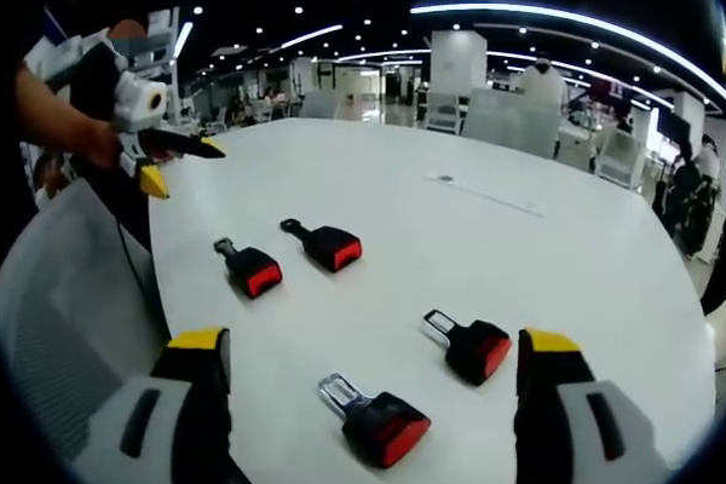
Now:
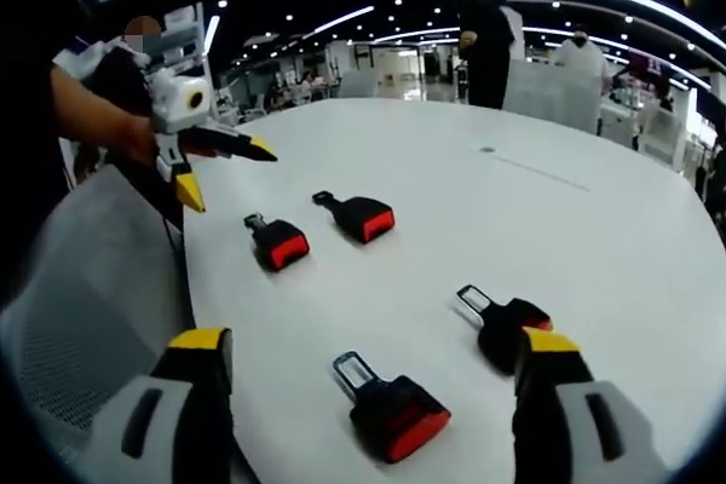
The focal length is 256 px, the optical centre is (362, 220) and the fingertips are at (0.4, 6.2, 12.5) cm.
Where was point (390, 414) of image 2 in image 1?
[378, 426]
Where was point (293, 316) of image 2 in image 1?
[273, 343]
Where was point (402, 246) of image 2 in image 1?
[369, 273]
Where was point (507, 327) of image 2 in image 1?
[472, 345]
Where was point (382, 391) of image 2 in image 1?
[368, 406]
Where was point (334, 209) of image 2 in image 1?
[303, 238]
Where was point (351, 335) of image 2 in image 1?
[330, 359]
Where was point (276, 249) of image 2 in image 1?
[252, 278]
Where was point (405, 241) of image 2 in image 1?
[372, 269]
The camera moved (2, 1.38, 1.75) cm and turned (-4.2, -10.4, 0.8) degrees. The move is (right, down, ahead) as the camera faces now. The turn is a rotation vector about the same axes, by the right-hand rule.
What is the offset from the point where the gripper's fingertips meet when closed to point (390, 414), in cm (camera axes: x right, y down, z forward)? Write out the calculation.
Same point in image 1: (378, 426)
Lens distortion: significant, but it mostly cancels in the depth
With the camera's turn undone = (378, 426) rotated by (4.2, 10.4, -0.8) degrees = (426, 401)
Parallax in x = 426 - 390 = 36 px
Pixels from centre = 426 - 362 = 64 px
Depth = (focal length · move right - pixels from centre · move ahead) / parallax = (256 · 2 - 64 · 1.75) / 36 = (512 - 112) / 36 = 400 / 36 = 11.1 cm
Right of the camera ≈ 1.6 cm
Down from the camera ≈ 10.8 cm
From the fingertips = (right, down, depth) - fingertips = (1.6, 10.8, 11.1) - (0.4, 6.2, 12.5) = (1.2, 4.6, -1.4) cm
Between the fingers? no
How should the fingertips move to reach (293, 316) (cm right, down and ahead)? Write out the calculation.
Same point in image 1: (273, 343)
Lens distortion: too large to triangulate
Estimated depth ≈ 21.7 cm
Right of the camera ≈ -6.3 cm
Down from the camera ≈ 8.8 cm
From the fingertips = (right, down, depth) - fingertips = (-6.3, 8.8, 21.7) - (0.4, 6.2, 12.5) = (-6.7, 2.6, 9.2) cm
Between the fingers? no
